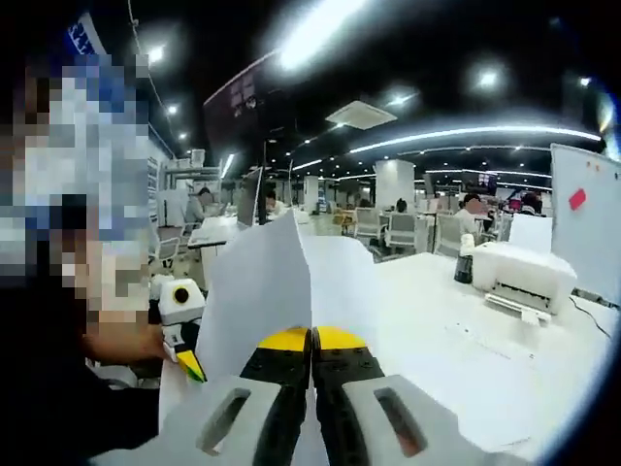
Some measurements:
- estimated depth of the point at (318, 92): 2.587 metres
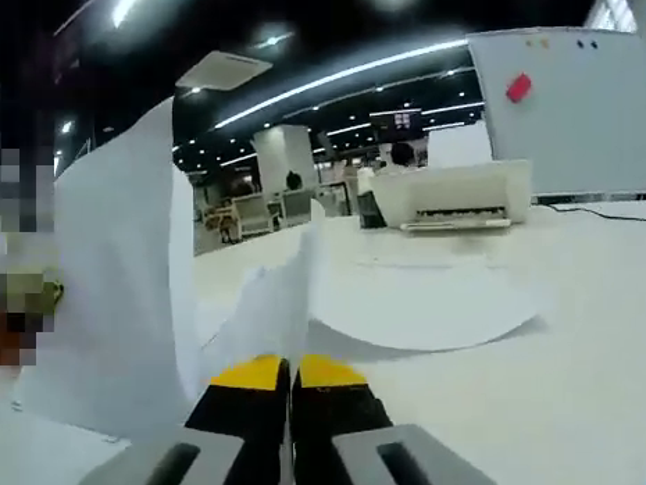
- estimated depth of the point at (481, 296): 0.299 metres
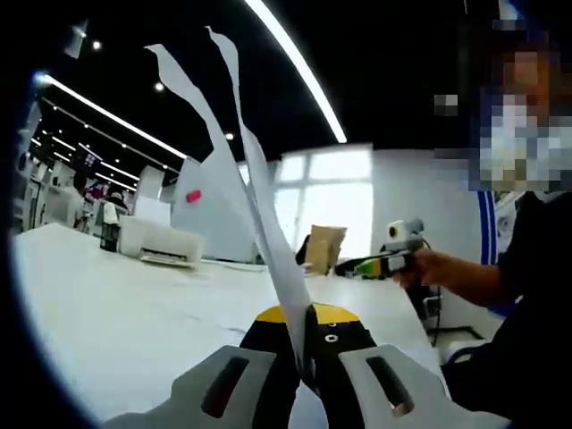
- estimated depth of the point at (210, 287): 0.478 metres
